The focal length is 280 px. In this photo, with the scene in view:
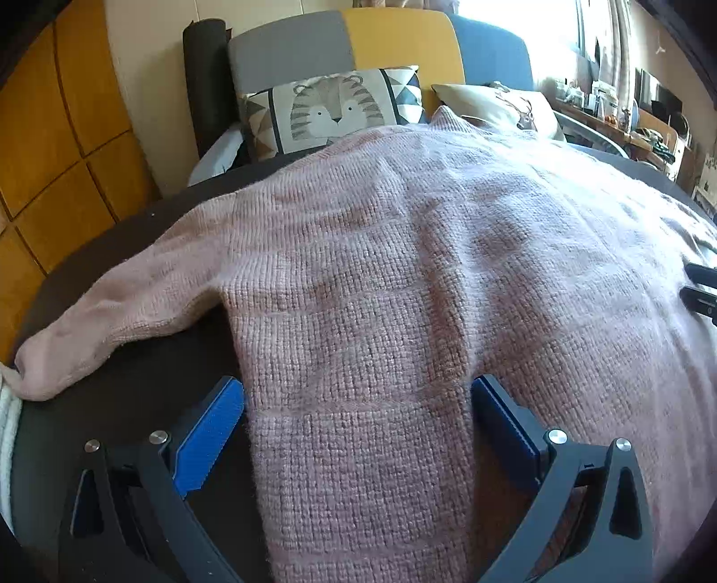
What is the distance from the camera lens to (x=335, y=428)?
10.3 centimetres

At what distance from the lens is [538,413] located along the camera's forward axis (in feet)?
0.28

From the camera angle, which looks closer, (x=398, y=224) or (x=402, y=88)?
(x=398, y=224)

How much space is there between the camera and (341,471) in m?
0.09

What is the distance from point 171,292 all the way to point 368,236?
0.14m

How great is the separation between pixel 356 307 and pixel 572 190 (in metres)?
0.24

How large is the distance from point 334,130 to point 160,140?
32.68 inches

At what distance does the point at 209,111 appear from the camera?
2.126ft

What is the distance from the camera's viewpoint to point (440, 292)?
134mm

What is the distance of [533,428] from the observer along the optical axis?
67 mm

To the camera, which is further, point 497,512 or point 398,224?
point 398,224

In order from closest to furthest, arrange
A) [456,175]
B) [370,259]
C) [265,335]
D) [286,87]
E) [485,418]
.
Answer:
[485,418] → [265,335] → [370,259] → [456,175] → [286,87]

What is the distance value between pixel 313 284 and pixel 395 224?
0.07 metres

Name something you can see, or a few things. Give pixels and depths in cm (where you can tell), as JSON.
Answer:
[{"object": "pink knitted sweater", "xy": [403, 278], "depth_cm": 14.5}, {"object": "dark tabletop", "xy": [135, 251]}, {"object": "tiger cushion", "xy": [334, 112], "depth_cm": 60.0}]

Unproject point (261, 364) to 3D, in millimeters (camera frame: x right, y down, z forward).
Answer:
(-42, 30, 119)

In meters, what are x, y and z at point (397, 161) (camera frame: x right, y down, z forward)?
(0.041, -0.129, 0.231)

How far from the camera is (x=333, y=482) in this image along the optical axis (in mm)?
90

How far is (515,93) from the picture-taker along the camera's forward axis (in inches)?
24.38
